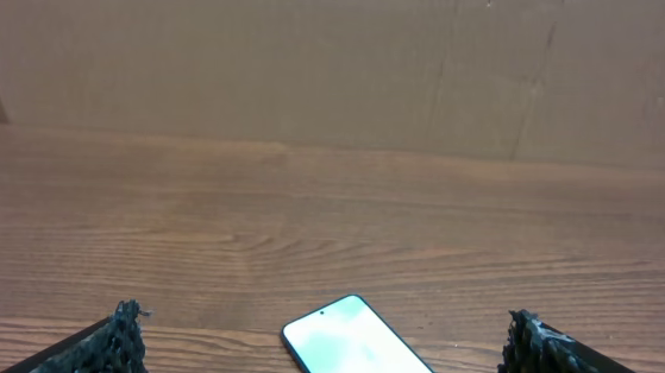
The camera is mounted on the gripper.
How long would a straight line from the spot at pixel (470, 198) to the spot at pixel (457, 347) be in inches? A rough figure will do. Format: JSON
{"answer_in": 10}

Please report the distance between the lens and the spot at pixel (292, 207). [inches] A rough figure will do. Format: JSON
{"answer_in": 18}

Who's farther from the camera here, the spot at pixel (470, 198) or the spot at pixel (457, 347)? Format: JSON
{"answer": "spot at pixel (470, 198)"}

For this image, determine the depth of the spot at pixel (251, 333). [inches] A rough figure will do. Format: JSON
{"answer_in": 12}

